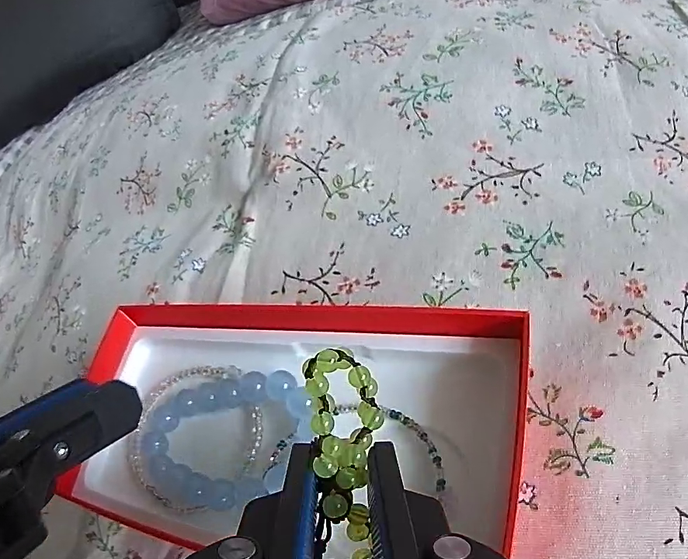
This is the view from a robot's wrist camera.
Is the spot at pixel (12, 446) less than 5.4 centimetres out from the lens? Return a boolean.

False

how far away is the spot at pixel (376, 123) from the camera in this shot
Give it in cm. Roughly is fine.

28 centimetres

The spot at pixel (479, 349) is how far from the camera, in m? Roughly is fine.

0.16 metres

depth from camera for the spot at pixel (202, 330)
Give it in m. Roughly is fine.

0.20 metres

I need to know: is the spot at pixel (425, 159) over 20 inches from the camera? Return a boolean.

False

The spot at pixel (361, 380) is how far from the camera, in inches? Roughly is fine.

5 inches

